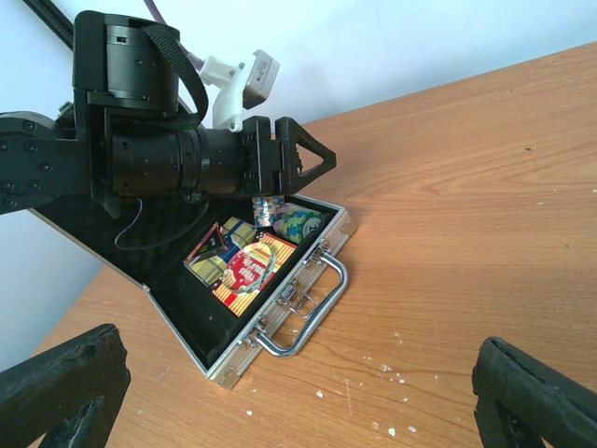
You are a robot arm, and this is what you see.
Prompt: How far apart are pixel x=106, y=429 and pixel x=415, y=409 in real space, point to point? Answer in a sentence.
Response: A string stretched from pixel x=106, y=429 to pixel x=415, y=409 would measure 0.209 metres.

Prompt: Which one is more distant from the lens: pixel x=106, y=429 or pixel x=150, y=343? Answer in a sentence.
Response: Between pixel x=106, y=429 and pixel x=150, y=343, the greater distance from the camera belongs to pixel x=150, y=343.

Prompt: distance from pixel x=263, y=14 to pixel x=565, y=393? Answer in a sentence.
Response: Measured in 3D, the distance from pixel x=263, y=14 to pixel x=565, y=393 is 0.587 metres.

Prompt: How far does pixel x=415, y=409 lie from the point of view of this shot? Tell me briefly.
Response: By my estimate, pixel x=415, y=409 is 0.240 metres from the camera.

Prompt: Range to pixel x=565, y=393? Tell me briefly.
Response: Pixel x=565, y=393 sits 0.065 metres from the camera.

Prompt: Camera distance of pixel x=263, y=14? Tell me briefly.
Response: Pixel x=263, y=14 appears at a camera distance of 0.535 metres.

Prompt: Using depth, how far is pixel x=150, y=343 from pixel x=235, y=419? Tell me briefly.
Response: From pixel x=150, y=343 to pixel x=235, y=419 it is 0.190 metres.

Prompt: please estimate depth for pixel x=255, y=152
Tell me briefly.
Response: The z-distance from the camera to pixel x=255, y=152 is 0.301 metres.

